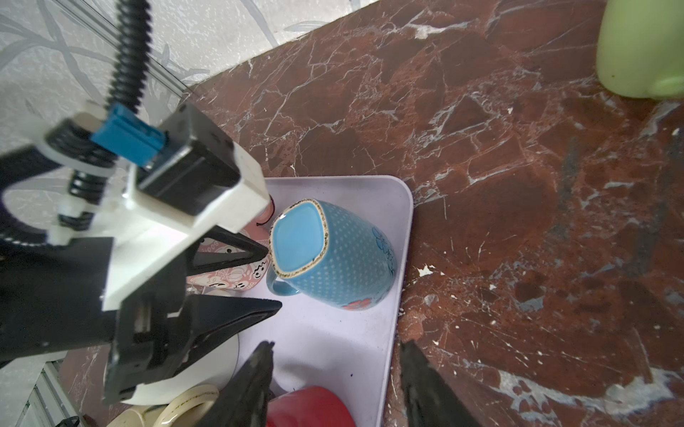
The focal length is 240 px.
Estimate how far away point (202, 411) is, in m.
0.260
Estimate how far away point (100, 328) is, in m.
0.123
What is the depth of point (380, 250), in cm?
19.9
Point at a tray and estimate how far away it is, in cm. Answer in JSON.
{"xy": [333, 344], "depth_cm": 23.6}
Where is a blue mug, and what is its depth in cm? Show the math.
Location: (333, 258)
Edge pixels: (322, 301), (342, 208)
Apparent span = sqrt((342 - 322)^2 + (301 - 208)^2) = 95 px
Physical span ≈ 6.6 cm
Distance from the camera = focal length * physical span / apparent span = 240 * 6.6 / 95 = 16.7 cm
